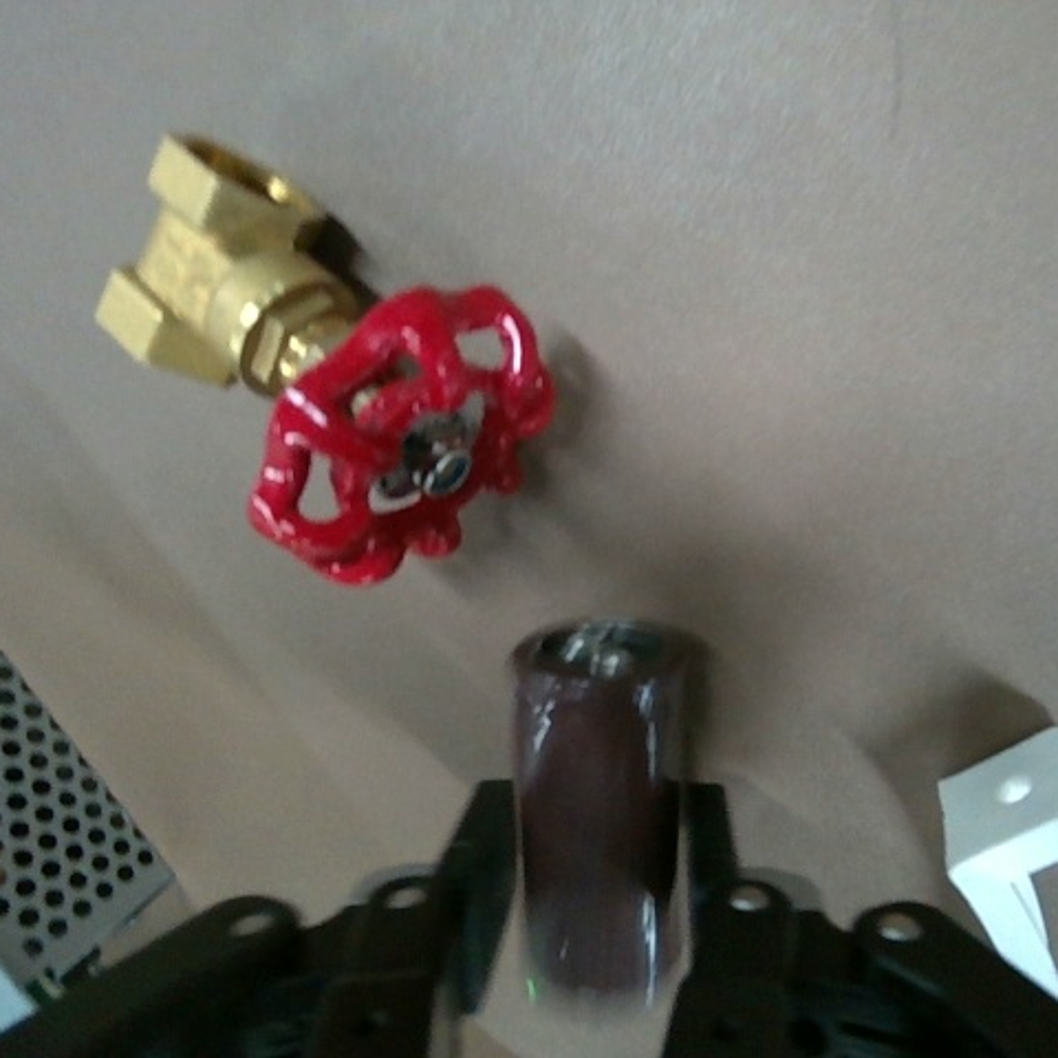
(1) Would you mind estimating how wide the dark cylindrical capacitor is? Use inches. Number only.
Solution: 1.0
(2) What's the distance between the white curved clip at (1028, 810) and the dark cylindrical capacitor at (596, 682)? Use inches. Number only.
Solution: 2.8
(3) Tell me the actual length of the dark cylindrical capacitor. Use inches. Number only.
Solution: 2.4
